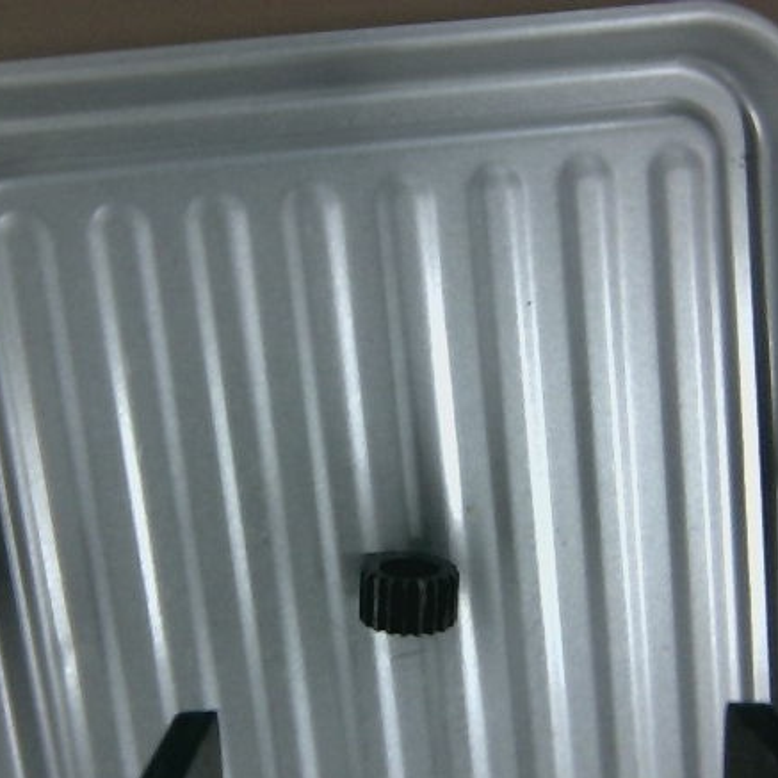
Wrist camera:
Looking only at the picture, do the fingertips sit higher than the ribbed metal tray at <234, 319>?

no

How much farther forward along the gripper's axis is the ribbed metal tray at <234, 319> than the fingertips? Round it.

approximately 3 centimetres

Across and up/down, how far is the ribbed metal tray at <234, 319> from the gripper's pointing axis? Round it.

5 centimetres left, then 8 centimetres up

